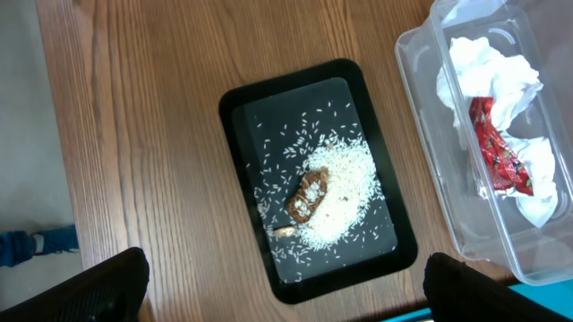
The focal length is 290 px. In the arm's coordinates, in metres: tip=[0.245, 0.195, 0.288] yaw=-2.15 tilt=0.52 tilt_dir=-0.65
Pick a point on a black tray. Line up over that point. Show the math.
Black tray: at (265, 105)
Where the gripper would land: (276, 201)
Error right in the image ≈ -0.017 m
Error up in the image ≈ 0.130 m
Image right, in the arm's axes = (cos(yaw), sin(yaw)) = (cos(-2.15), sin(-2.15)) = (-0.547, -0.837)
Image up, in the arm's axes = (-sin(yaw), cos(yaw)) = (0.837, -0.547)
Move = error right * image right + error up * image up = -0.017 * (-0.547, -0.837) + 0.130 * (0.837, -0.547) = (0.118, -0.057) m
New position = tip + move = (0.245, 0.195) + (0.118, -0.057) = (0.363, 0.138) m
Distance to move = sqrt(0.118^2 + (-0.057)^2) = 0.131 m
Already lined up (within 0.02 m)? 0.131 >= 0.02, so no
